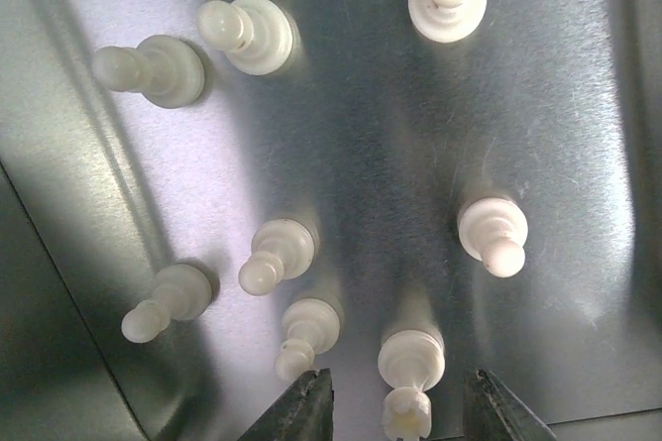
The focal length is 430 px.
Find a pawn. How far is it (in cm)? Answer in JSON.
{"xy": [154, 69], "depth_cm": 8.8}
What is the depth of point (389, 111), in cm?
9.8
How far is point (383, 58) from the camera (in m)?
0.095
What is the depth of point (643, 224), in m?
0.101
